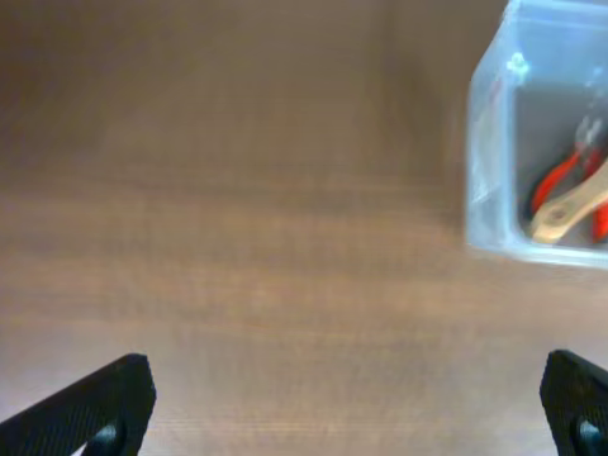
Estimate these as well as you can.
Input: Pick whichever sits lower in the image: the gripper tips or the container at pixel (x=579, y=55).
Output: the gripper tips
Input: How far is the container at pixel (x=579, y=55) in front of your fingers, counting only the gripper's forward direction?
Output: 293 millimeters
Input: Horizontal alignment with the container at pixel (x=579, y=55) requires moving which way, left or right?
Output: right
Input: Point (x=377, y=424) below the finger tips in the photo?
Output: yes
